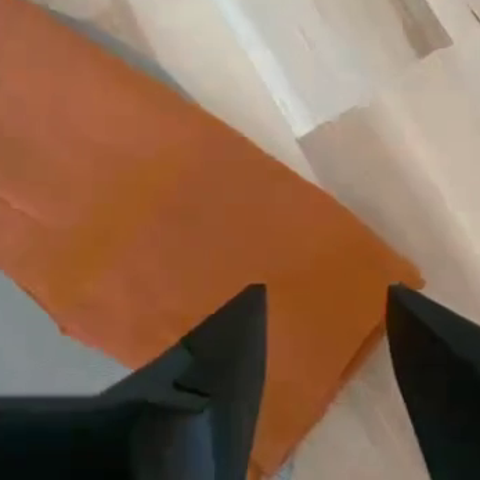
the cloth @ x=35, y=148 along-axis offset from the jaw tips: 0.117 m
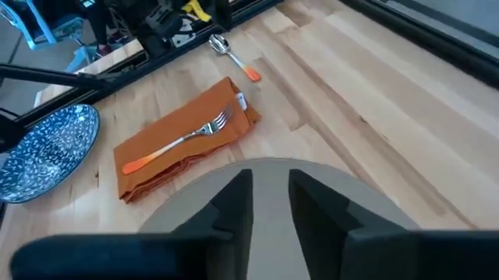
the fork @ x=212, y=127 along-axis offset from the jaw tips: 0.270 m
